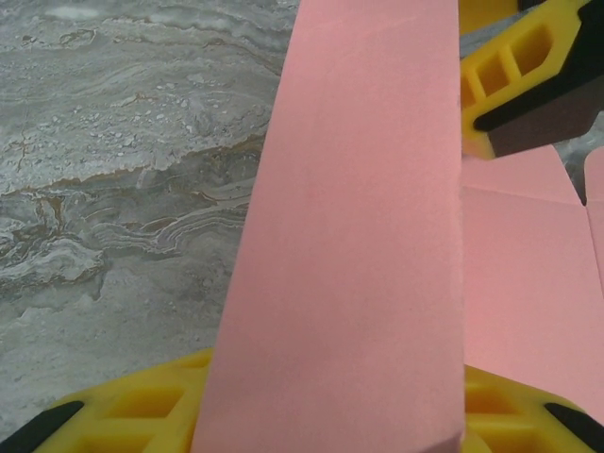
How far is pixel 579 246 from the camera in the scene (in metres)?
0.176

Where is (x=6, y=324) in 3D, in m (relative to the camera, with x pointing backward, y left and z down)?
(-0.156, 0.128, 0.041)

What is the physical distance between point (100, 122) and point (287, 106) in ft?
0.573

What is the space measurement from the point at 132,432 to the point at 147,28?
0.256 metres

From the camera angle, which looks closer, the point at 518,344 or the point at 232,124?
the point at 518,344

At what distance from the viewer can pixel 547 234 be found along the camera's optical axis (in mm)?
176

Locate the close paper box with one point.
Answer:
(359,237)

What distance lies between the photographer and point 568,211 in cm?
18.4

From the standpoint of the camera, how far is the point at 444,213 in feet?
0.203

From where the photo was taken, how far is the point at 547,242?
6.87 inches

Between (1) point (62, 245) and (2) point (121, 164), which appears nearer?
(1) point (62, 245)

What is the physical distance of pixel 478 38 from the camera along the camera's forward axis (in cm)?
27.1

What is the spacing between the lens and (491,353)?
149 mm

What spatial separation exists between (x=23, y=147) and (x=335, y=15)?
0.192 m

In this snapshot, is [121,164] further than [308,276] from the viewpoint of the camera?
Yes

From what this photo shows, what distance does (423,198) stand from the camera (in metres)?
0.063

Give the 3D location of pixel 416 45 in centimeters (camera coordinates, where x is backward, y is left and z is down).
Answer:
(-7.9, -2.4, -3.9)

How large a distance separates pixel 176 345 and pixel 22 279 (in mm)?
78
